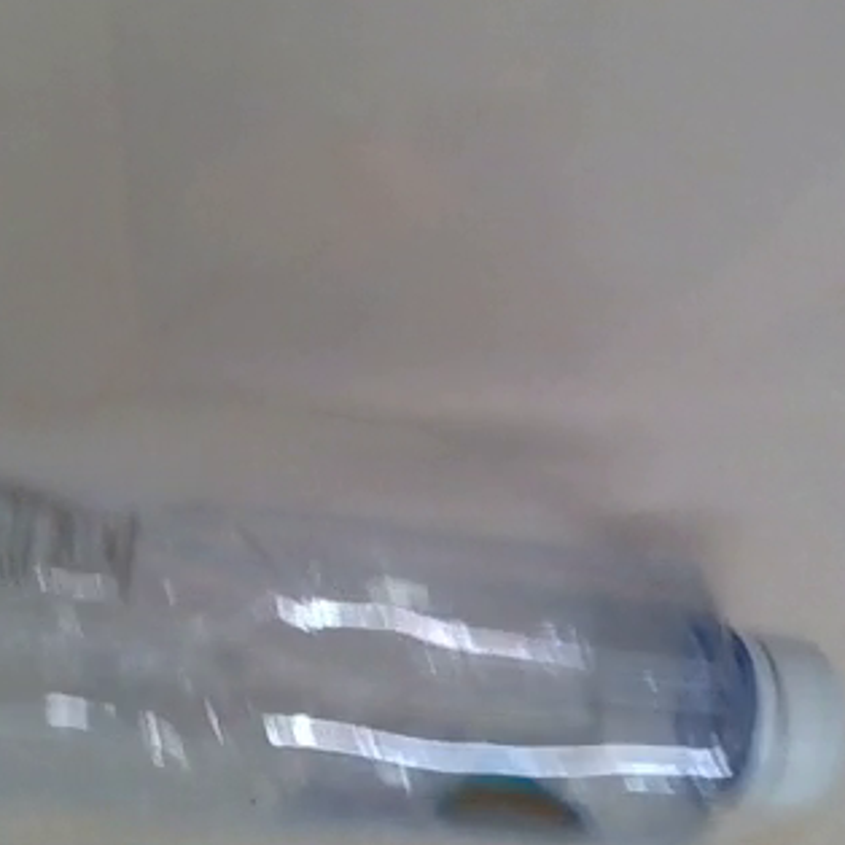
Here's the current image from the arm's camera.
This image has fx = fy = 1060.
Operator: If the white cap seen at column 800, row 695 were pushed a little toward the left edge of the frame, would it get farther from the centre?
Robot: No.
Operator: Suppose I mirror this picture across its horizontal axis. Would the white cap seen at column 800, row 695 then appear on the left or right?
Robot: Right.
